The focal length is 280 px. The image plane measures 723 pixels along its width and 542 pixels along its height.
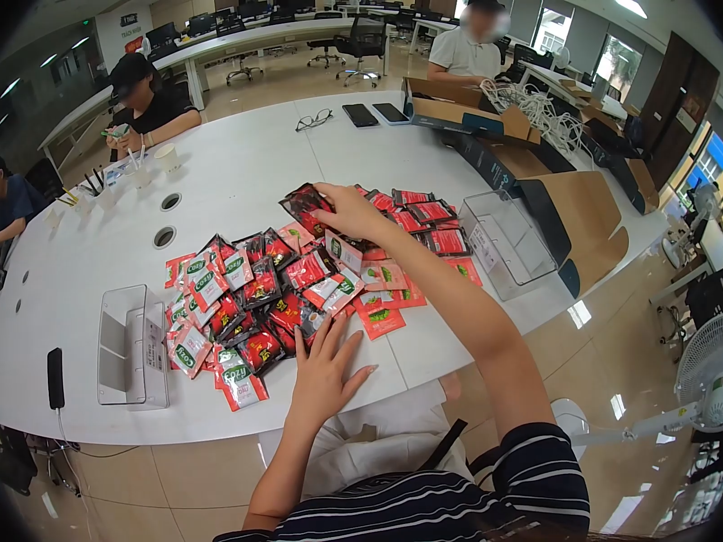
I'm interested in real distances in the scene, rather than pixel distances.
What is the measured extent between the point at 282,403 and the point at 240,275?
0.22 metres

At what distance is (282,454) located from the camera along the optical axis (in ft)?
1.02

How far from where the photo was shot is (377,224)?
0.34 meters

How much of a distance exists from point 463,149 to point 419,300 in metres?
0.49

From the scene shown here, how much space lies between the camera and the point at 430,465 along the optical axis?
45.2cm

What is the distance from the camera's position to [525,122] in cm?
61.5

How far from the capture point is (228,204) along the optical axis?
557 mm

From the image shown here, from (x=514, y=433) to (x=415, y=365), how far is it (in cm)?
20.3

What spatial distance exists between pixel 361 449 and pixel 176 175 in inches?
32.77

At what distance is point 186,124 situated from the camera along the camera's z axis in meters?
0.77

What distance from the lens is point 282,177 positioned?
60.8 cm

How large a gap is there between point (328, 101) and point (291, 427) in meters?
0.97

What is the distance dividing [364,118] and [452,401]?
83.1cm

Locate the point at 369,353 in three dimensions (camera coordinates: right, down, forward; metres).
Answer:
(0.012, 0.126, 0.407)

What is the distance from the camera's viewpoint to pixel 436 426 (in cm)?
53.3

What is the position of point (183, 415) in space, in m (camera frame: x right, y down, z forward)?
(-0.277, 0.225, 0.322)

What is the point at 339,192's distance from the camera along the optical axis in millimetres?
379

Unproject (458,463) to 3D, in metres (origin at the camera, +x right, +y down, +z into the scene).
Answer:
(0.195, 0.393, 0.438)
